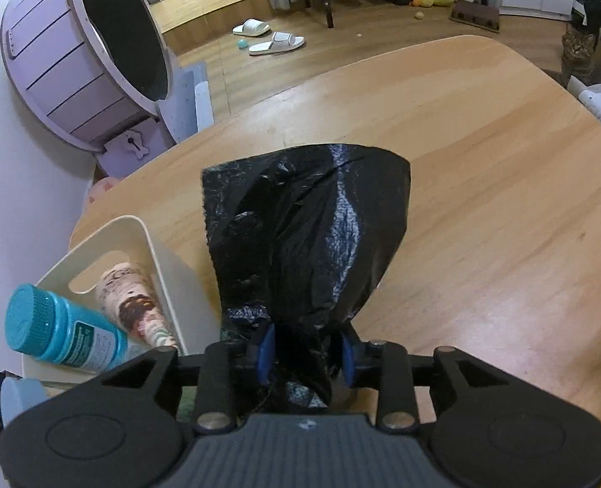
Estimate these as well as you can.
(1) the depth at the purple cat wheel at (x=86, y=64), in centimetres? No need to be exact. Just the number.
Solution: 56
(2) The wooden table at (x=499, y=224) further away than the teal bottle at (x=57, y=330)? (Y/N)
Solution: Y.
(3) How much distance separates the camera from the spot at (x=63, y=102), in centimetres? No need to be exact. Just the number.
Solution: 61
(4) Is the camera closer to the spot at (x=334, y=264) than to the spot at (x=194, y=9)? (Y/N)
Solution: Y.
